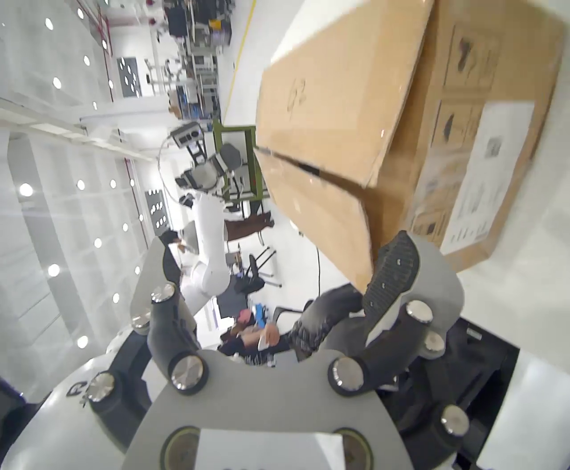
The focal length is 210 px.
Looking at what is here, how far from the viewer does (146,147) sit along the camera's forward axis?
245.91 inches

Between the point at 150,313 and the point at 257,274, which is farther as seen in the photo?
the point at 257,274

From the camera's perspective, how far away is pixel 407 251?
0.278 feet

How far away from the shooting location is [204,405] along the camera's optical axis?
0.165 ft

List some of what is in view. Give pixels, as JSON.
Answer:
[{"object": "box", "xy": [356, 111]}]

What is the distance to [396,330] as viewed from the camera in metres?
0.064

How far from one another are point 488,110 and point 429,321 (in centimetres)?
16.1

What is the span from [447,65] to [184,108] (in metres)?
6.533

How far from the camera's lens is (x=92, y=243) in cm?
475.6

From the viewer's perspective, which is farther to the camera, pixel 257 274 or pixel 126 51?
pixel 126 51

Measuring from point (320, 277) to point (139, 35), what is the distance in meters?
7.384

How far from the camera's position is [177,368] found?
0.183 feet

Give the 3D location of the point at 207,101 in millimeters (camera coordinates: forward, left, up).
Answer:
(5273, 1907, 3235)

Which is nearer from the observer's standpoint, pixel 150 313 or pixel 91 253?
pixel 150 313

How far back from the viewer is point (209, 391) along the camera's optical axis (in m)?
0.053

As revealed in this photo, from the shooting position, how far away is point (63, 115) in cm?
415.2

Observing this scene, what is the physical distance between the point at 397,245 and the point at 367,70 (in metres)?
0.133

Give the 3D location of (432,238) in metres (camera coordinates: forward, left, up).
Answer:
(0.176, -0.128, -0.009)
